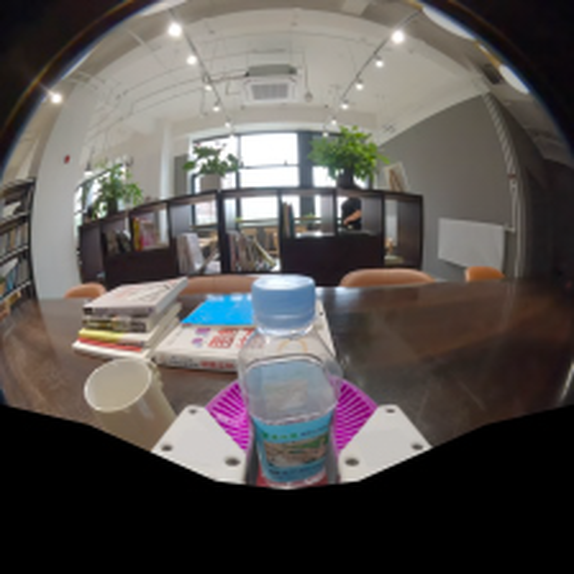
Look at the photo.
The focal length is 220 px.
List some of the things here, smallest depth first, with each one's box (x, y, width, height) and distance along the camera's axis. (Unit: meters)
- white paper cup: [85, 359, 92, 92]; 0.169 m
- book: [154, 302, 182, 70]; 0.316 m
- book: [79, 305, 100, 41]; 0.319 m
- book: [82, 302, 100, 31]; 0.336 m
- book: [85, 277, 102, 41]; 0.393 m
- blue book: [182, 295, 72, 33]; 0.440 m
- orange chair: [182, 274, 77, 21]; 0.711 m
- orange chair: [341, 269, 95, 18]; 0.722 m
- green potted plant: [92, 164, 52, 51]; 1.270 m
- green potted plant: [310, 126, 80, 64]; 1.381 m
- dark wooden bookshelf: [79, 187, 344, 103]; 1.466 m
- green potted plant: [182, 144, 59, 48]; 1.472 m

